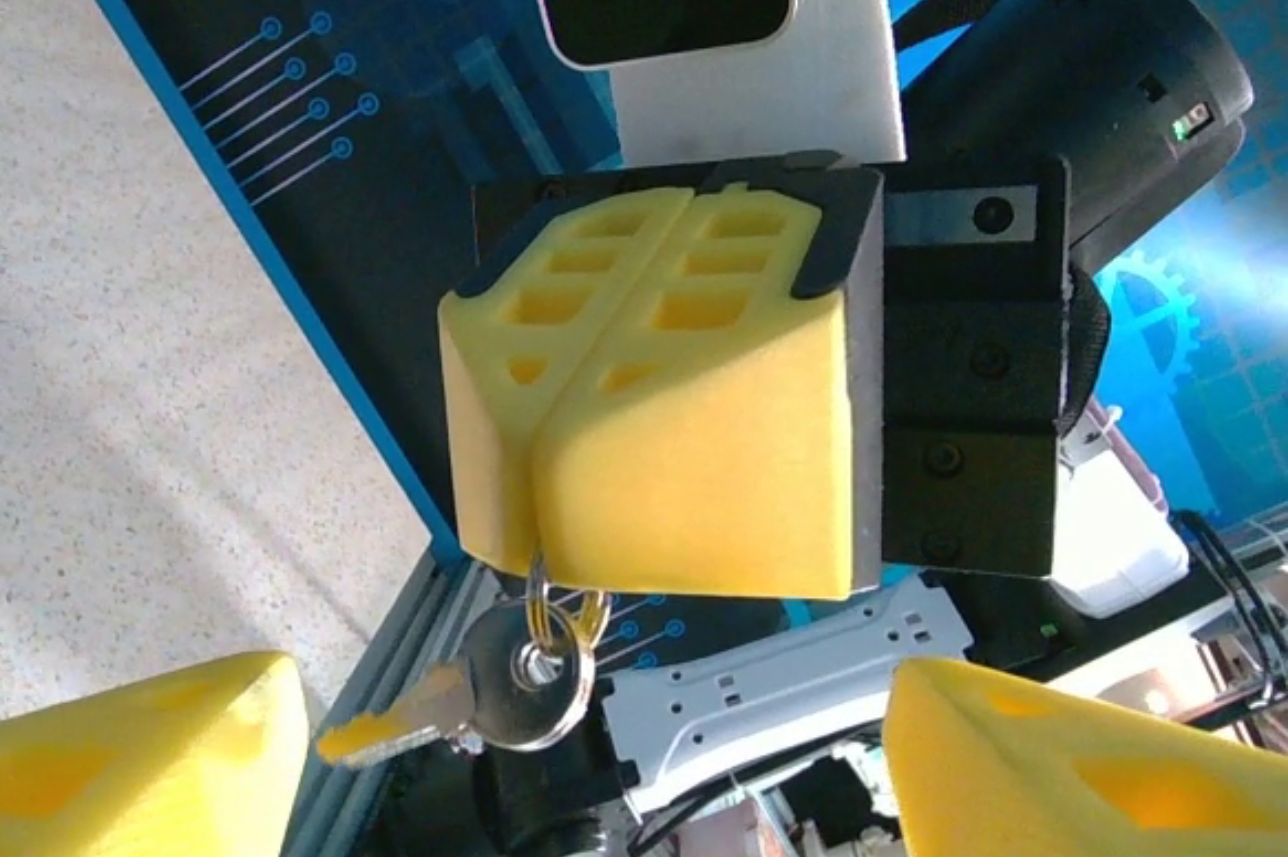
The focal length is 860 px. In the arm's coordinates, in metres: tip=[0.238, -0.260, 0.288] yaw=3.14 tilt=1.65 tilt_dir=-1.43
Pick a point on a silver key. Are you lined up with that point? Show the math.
Silver key: at (531, 707)
Spot straight below the gripper: (592, 699)
Error right in the image ≈ -0.010 m
Error up in the image ≈ -0.012 m
Image right, in the arm's axes = (cos(yaw), sin(yaw)) = (cos(3.14), sin(3.14)) = (-1.000, 0.002)
Image up, in the arm's axes = (-sin(yaw), cos(yaw)) = (-0.002, -1.000)
Move = error right · image right + error up · image up = -0.010 · (-1.000, 0.002) + (-0.012) · (-0.002, -1.000) = (0.010, 0.012) m
Target = tip + move = (0.238, -0.260) + (0.010, 0.012) = (0.248, -0.248) m
Length of the move = √(0.010² + 0.012²) = 0.016 m
Lined up (within 0.02 m)? 0.016 < 0.02, so yes
